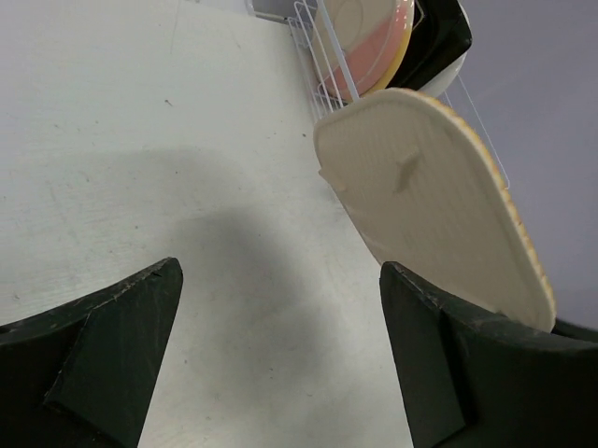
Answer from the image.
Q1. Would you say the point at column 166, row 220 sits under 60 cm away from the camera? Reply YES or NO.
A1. YES

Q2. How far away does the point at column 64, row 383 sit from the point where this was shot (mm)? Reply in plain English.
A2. The depth of the point at column 64, row 383 is 75 mm.

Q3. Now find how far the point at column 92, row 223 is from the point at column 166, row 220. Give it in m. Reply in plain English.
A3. The 3D distance between the point at column 166, row 220 and the point at column 92, row 223 comes to 0.070 m.

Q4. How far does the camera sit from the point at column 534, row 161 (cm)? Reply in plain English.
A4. The camera is separated from the point at column 534, row 161 by 71.3 cm.

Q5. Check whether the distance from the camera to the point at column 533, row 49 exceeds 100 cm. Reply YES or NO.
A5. NO

